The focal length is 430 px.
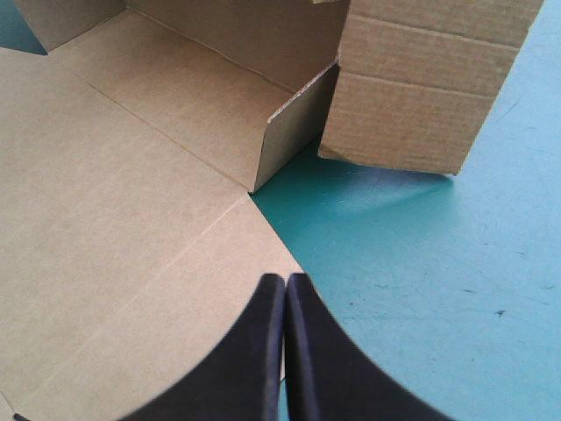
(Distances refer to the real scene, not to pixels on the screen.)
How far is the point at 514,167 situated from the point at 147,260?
253mm

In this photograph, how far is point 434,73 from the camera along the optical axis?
0.791 feet

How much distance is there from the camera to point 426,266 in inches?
10.27

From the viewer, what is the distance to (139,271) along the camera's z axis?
272 millimetres

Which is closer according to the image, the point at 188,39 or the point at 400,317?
the point at 400,317

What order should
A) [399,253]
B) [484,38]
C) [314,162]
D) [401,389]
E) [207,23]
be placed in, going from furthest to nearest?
[207,23], [314,162], [399,253], [484,38], [401,389]

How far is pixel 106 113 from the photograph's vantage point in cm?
36.0

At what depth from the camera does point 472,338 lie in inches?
9.25

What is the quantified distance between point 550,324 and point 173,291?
0.21 meters

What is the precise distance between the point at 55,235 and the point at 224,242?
0.12m

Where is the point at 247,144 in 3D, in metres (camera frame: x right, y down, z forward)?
(-0.024, -0.035, 0.329)

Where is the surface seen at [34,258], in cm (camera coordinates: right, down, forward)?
(-15.8, 4.4, 28.3)

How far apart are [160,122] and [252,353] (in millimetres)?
298

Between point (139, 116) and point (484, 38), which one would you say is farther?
point (139, 116)

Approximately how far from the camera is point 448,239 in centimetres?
27.1

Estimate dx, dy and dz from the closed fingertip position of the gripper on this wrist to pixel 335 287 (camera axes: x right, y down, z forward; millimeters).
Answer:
(32, 25, 135)

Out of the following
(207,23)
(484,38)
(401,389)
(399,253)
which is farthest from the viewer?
(207,23)

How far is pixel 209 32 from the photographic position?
394 mm

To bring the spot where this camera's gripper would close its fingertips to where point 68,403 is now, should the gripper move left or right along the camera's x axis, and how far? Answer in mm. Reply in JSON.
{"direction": "left", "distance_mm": 112}

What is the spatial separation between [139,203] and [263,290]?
21.9 cm

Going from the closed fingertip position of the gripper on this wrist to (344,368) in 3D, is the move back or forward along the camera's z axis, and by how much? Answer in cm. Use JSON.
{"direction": "back", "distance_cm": 4.8}

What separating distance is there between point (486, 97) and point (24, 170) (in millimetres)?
323

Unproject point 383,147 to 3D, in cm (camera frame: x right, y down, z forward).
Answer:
(6.7, -2.7, 27.9)

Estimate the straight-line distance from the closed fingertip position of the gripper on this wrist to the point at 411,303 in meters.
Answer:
0.15

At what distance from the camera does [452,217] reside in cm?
27.9

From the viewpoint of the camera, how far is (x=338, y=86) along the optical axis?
24.9 cm

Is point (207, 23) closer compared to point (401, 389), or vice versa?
point (401, 389)
